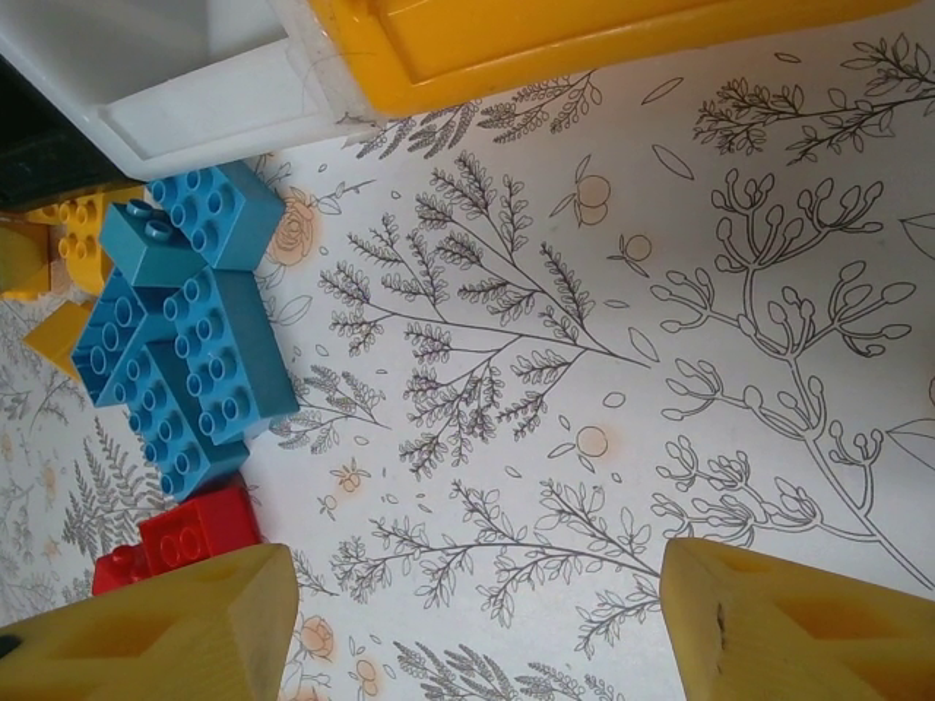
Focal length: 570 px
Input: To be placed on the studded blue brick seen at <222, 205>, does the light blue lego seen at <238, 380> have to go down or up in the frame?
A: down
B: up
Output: B
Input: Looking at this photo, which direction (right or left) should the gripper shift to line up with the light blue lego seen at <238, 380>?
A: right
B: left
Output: B
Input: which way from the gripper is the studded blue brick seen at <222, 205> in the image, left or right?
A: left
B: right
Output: A
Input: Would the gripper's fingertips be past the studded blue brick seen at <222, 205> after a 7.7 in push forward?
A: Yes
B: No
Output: A
